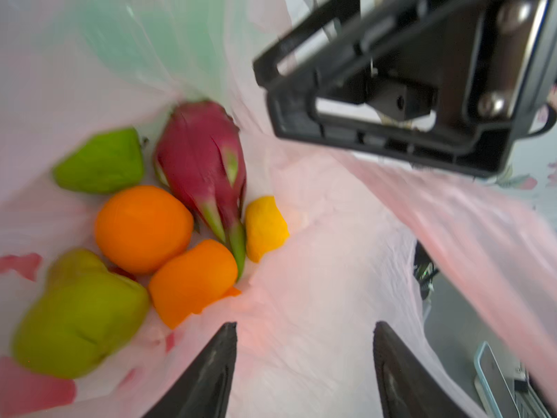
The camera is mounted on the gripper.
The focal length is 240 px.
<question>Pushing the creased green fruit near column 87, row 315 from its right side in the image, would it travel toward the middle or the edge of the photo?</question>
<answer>the edge</answer>
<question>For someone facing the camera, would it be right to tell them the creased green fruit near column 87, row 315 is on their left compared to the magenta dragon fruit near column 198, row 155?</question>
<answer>no</answer>
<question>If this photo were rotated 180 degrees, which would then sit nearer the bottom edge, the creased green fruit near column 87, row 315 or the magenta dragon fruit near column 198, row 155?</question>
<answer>the magenta dragon fruit</answer>
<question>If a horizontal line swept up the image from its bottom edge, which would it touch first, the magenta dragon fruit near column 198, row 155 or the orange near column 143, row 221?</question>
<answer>the orange</answer>
